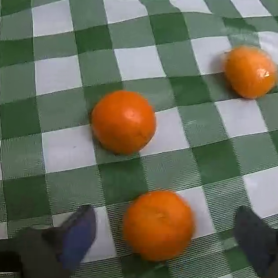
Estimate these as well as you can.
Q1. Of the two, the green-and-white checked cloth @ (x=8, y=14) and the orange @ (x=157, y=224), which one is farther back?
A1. The green-and-white checked cloth is the more distant one.

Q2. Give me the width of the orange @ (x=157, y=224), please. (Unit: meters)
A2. Approximately 0.038 m.

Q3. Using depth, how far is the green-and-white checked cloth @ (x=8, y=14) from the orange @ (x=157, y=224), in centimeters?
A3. That's roughly 20.9 cm.

